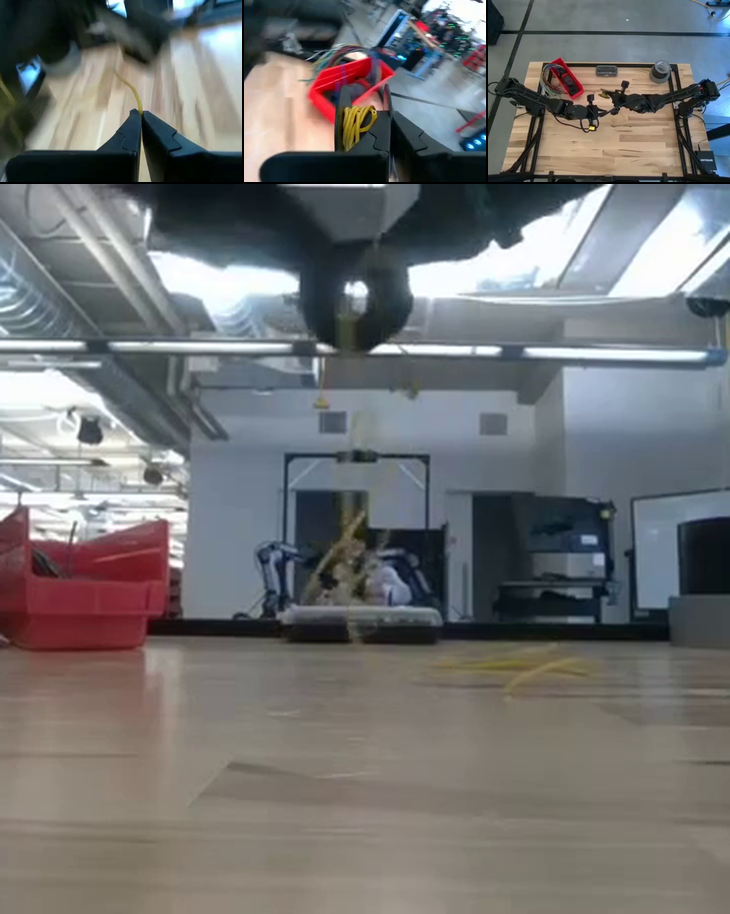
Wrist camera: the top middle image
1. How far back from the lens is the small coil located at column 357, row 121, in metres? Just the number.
0.11
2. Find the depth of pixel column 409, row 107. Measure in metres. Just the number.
2.53
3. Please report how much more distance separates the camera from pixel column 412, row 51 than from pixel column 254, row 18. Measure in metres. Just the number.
3.28
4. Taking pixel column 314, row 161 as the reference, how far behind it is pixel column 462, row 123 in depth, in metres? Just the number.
3.11
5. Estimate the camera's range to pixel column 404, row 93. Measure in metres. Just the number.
2.78
